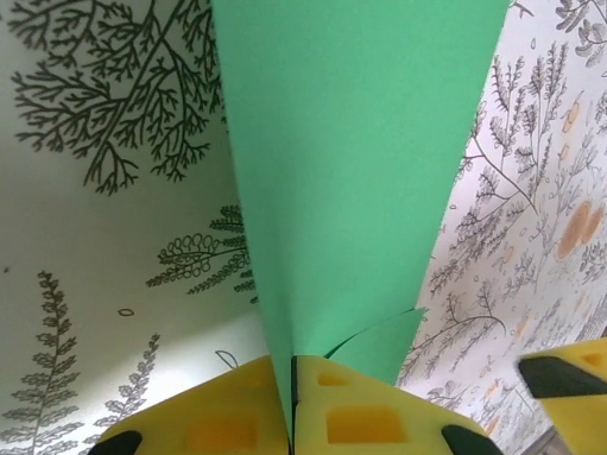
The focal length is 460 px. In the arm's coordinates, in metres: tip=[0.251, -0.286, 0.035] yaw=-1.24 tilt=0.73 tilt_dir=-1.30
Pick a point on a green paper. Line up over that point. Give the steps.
Green paper: at (358, 27)
Spot straight below the gripper: (230, 324)
Gap right in the picture: about 0.023 m
Gap up in the picture: about 0.064 m
Picture right, in the arm's axes = (cos(yaw), sin(yaw)) = (cos(-1.24), sin(-1.24)) = (0.325, -0.946)
Picture up, in the arm's axes = (-sin(yaw), cos(yaw)) = (0.946, 0.325)
Move = gap right * picture right + gap up * picture up = 0.023 * (0.325, -0.946) + 0.064 * (0.946, 0.325) = (0.068, -0.001) m
Goal = tip + move = (0.251, -0.286) + (0.068, -0.001) = (0.319, -0.287) m
Length of the move = sqrt(0.068^2 + (-0.001)^2) = 0.068 m
Lined up before moving (within 0.02 m)? 0.068 >= 0.02, so no
